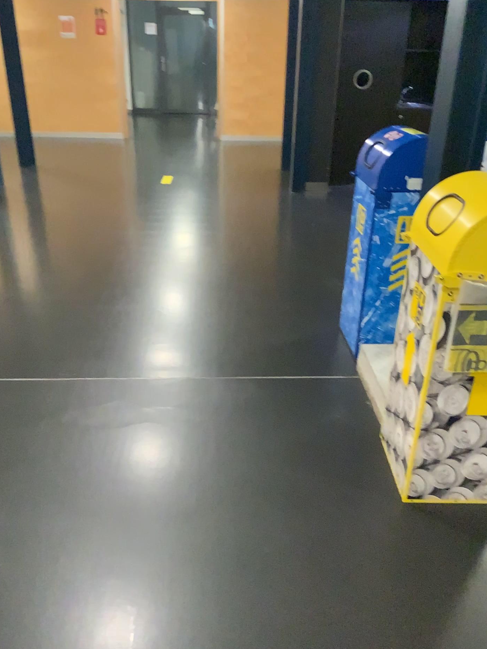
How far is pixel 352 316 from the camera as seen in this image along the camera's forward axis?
2.75 meters

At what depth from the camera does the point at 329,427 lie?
7.67 feet

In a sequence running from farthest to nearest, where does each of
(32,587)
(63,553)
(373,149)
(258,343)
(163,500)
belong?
1. (258,343)
2. (373,149)
3. (163,500)
4. (63,553)
5. (32,587)

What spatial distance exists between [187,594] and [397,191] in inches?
71.7

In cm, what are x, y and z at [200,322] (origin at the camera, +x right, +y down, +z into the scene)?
(-24, -1, 317)

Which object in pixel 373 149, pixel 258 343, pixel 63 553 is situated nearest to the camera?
pixel 63 553

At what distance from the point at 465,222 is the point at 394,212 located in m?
0.93

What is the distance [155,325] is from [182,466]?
119 centimetres

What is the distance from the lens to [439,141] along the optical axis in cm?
205

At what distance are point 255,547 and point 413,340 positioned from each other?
0.84 metres

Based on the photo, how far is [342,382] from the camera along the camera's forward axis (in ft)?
8.65

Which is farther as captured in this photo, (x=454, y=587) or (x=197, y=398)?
(x=197, y=398)

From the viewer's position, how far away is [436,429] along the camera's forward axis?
1.85 metres

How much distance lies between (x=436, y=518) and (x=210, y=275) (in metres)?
2.33

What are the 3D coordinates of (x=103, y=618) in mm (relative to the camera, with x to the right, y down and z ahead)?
(-380, 798, 1531)

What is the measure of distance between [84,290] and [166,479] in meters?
1.85

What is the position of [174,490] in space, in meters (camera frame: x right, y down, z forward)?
(-0.25, 0.59, 1.99)

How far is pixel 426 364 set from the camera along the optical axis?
1.72 meters

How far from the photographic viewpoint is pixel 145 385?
2.59 meters

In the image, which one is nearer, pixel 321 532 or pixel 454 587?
pixel 454 587

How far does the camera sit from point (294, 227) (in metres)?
4.91

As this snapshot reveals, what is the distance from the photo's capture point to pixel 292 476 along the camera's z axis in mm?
2063

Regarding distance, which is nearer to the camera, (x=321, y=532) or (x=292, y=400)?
(x=321, y=532)
